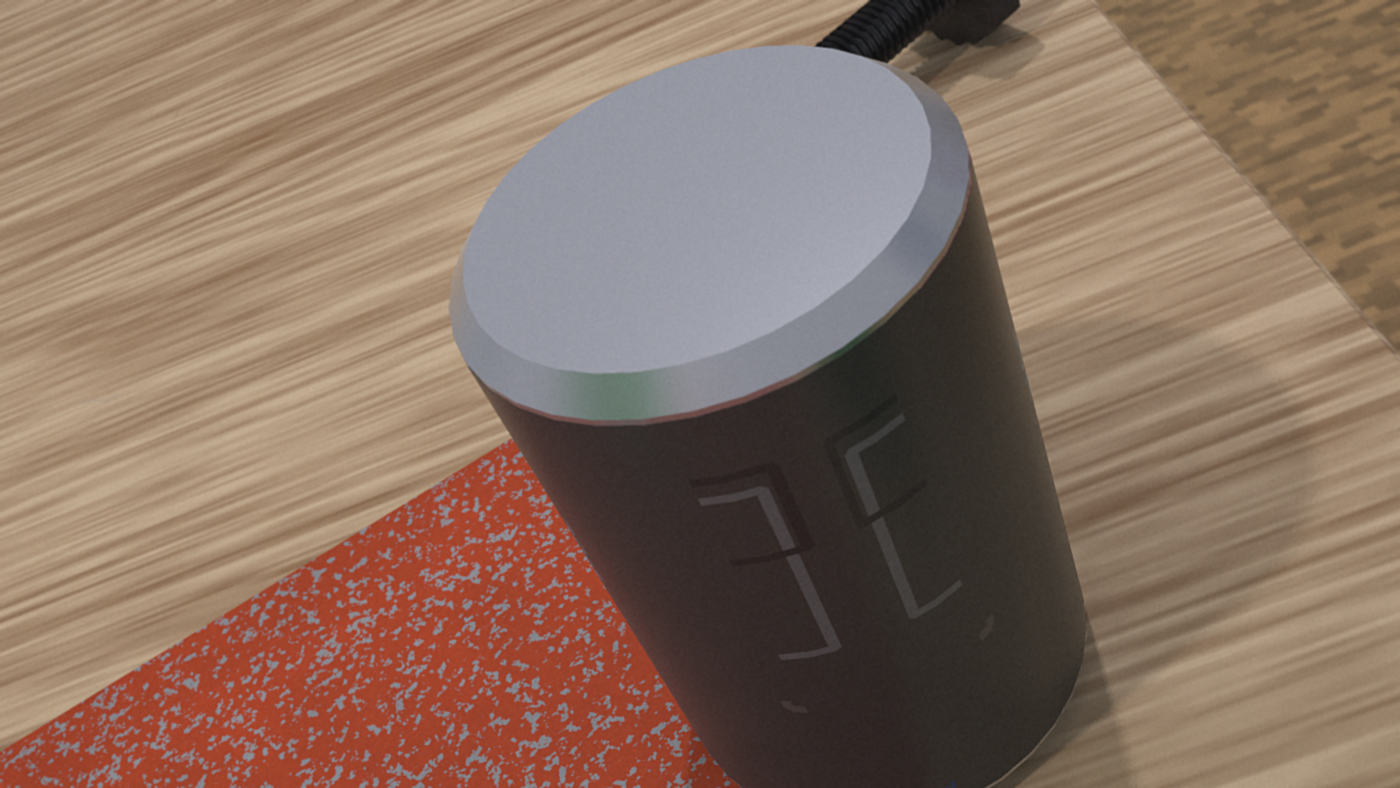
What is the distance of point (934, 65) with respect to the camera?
393mm

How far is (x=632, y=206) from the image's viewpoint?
19.9 centimetres

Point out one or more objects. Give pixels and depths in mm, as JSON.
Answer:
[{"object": "bolt", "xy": [911, 18], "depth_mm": 374}]

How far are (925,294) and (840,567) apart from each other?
4.0 cm

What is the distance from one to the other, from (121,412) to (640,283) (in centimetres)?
26.9

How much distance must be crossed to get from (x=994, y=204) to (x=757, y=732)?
16.5cm

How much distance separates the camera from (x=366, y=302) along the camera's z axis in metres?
0.41

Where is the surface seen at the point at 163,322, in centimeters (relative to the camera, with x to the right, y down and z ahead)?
(-15.8, -2.1, 43.2)

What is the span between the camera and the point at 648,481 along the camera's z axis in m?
0.18

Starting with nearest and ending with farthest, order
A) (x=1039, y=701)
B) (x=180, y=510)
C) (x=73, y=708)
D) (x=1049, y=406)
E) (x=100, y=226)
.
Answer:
(x=1039, y=701)
(x=1049, y=406)
(x=73, y=708)
(x=180, y=510)
(x=100, y=226)

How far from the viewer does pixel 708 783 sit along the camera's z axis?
0.862 feet

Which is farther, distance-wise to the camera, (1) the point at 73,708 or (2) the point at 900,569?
(1) the point at 73,708

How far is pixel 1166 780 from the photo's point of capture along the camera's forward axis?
9.28 inches

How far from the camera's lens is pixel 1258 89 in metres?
1.32

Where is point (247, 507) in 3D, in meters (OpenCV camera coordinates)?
(-0.111, 0.028, 0.360)

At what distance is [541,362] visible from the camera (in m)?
0.18

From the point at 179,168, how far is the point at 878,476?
378 mm

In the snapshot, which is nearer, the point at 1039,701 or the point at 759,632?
the point at 759,632
